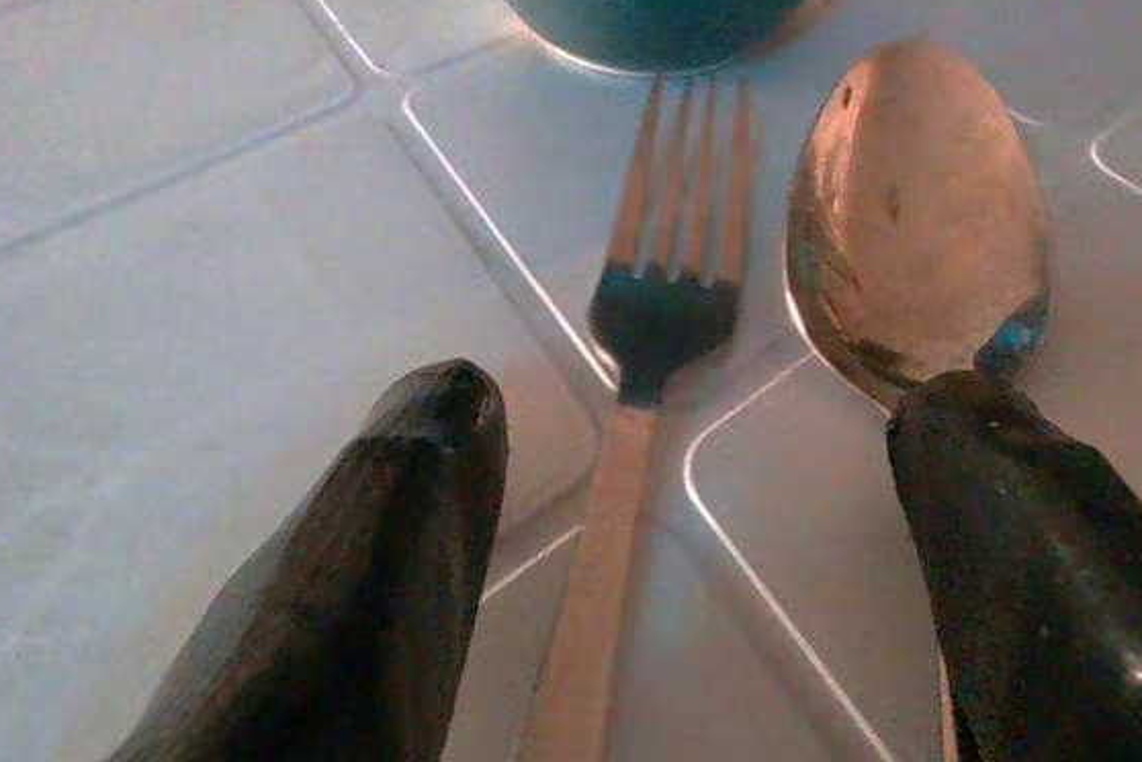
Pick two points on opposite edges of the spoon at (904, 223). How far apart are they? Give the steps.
Real span ≈ 3.9 cm
Edges: (786, 261), (1035, 182)
Span in pixels = sqrt((1035 - 786)^2 + (261 - 182)^2) = 261 px
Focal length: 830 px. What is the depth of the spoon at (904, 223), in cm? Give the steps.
Depth = focal length * real span / span in pixels = 830 * 3.9 / 261 = 12.4 cm
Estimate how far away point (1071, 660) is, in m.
0.063
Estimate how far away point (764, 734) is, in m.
0.093
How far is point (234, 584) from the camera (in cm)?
6.6
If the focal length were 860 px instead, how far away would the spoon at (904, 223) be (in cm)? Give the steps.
Depth = focal length * real span / span in pixels = 860 * 3.9 / 261 = 12.9 cm
